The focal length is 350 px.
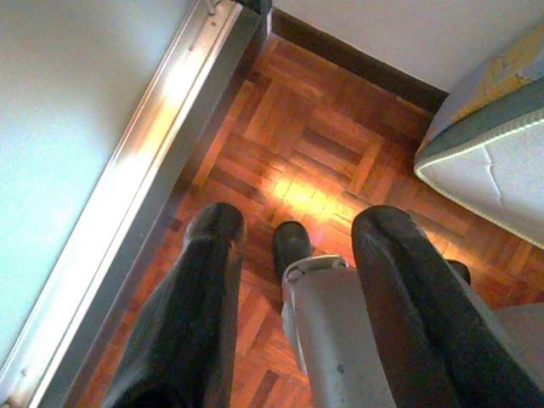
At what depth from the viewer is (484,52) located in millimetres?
430

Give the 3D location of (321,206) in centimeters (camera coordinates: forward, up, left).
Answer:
(65.6, 0.0, -9.0)

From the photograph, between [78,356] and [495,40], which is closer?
[495,40]

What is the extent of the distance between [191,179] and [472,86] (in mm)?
461

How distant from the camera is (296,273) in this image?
43.0 centimetres

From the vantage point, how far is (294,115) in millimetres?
653

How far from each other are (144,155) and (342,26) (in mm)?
374

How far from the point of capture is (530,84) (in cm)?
33.4

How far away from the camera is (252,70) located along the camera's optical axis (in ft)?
2.13

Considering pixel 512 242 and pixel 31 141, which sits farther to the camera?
pixel 512 242

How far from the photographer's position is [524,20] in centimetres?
35.7

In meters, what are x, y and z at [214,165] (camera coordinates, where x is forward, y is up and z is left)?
(0.647, 0.076, 0.111)

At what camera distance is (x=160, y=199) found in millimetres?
531

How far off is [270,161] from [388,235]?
1.903 feet

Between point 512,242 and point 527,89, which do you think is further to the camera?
point 512,242

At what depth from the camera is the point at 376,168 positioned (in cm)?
65.3

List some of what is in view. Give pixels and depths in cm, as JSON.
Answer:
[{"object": "parquet floor", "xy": [323, 144], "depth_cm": 65.4}]

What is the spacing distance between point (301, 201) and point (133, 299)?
0.36 metres
